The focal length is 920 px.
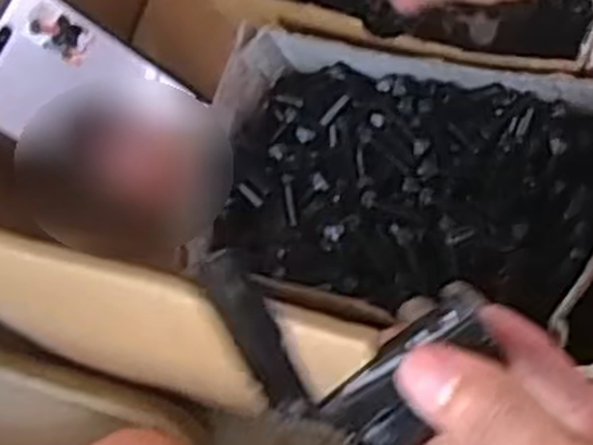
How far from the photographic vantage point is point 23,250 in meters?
0.41

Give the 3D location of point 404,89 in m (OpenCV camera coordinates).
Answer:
(0.052, -0.064, 0.436)

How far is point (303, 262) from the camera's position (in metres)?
0.41

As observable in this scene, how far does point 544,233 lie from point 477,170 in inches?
1.69

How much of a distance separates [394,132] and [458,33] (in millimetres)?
118

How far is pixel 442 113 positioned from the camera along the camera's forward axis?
0.43 metres

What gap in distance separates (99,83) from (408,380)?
26.1 centimetres

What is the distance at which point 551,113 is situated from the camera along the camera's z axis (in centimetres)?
43.0

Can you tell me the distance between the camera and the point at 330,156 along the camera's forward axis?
437mm

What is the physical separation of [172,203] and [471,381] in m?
0.26

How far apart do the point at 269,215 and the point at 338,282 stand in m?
0.05

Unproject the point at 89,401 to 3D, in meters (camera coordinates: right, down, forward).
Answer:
(-0.097, 0.085, 0.480)

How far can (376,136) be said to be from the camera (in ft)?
1.44

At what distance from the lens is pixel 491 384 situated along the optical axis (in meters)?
0.25

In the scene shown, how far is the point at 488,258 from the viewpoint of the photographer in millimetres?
405

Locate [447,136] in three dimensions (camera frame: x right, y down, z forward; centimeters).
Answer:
(7.1, -4.0, 42.7)

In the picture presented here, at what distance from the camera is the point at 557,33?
0.49 metres

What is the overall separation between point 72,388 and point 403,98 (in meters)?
0.21
